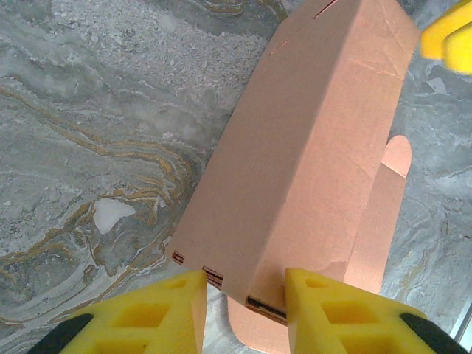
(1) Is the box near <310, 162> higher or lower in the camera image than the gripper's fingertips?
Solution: higher
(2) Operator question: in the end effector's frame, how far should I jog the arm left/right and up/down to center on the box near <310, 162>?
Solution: right: 2.3 cm; up: 3.2 cm
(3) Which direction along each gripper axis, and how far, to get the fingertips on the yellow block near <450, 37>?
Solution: right: 9.4 cm; up: 7.3 cm; forward: 7.8 cm
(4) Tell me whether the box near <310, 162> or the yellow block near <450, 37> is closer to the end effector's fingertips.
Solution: closer: the box
